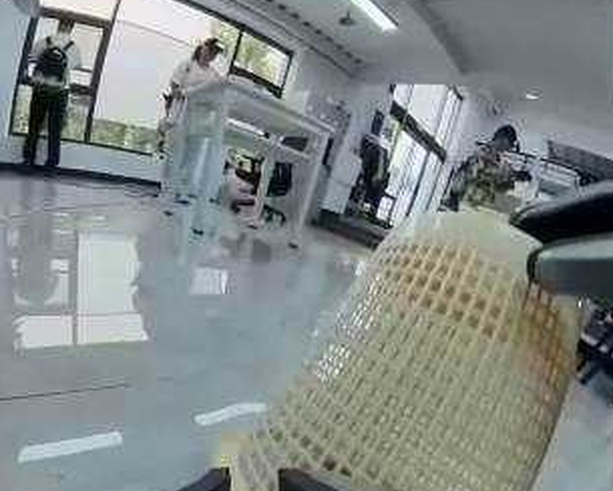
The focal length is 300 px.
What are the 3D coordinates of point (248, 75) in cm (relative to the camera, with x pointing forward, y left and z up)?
(443.6, 78.7, 258.3)

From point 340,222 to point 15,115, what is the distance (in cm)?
456.7

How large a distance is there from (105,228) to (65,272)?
59.5cm

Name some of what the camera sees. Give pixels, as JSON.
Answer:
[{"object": "basket", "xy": [435, 363]}]

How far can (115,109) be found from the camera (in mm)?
3385

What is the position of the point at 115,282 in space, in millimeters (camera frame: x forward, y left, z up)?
(660, 470, -75)

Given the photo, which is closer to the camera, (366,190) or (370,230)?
(370,230)

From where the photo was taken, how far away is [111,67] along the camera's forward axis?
10.488 ft

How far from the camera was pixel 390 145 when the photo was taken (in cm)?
635.8

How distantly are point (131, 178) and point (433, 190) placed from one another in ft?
21.322

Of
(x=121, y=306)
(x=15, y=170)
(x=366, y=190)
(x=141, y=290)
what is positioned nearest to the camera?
(x=121, y=306)

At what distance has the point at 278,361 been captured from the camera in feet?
1.815

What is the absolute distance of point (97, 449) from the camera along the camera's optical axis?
8.85 inches

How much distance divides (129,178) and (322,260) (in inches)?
115.27

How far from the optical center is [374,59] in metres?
4.922

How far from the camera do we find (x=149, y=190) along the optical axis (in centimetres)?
333.2

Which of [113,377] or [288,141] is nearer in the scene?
[113,377]

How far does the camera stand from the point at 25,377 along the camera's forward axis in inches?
10.60
